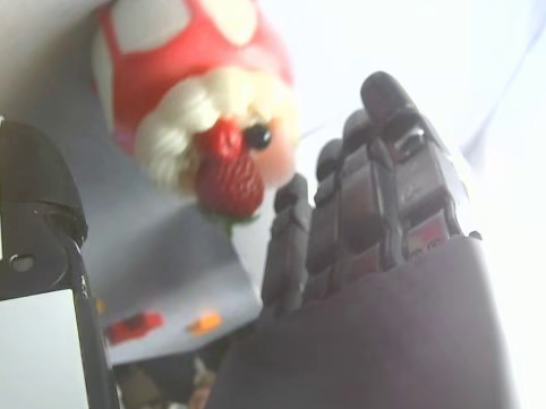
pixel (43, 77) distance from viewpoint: 0.133 m
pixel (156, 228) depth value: 0.260 m
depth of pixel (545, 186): 0.347 m
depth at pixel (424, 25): 0.200 m
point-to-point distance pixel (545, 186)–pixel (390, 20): 0.271 m
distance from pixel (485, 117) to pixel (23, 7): 0.377 m
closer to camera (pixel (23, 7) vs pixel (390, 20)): Pixel (23, 7)
